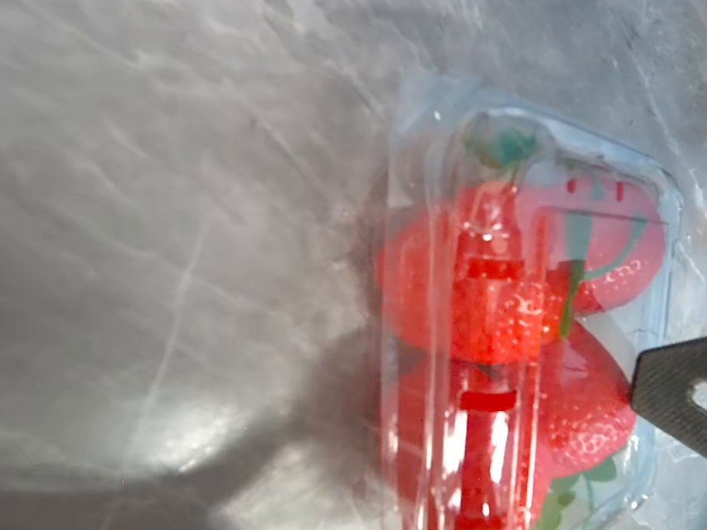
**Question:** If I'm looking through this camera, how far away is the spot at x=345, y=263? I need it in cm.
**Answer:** Somewhere near 11.6 cm.

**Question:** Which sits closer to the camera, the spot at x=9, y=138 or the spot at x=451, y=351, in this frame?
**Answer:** The spot at x=9, y=138 is closer to the camera.

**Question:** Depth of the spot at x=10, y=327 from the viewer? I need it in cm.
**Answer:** It's 8.4 cm away.

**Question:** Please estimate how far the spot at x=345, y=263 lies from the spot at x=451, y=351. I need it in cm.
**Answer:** Roughly 2.9 cm in a straight line.

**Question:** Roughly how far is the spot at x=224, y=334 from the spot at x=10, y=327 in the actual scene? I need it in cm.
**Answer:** About 3.1 cm apart.

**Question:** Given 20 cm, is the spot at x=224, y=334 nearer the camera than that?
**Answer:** yes

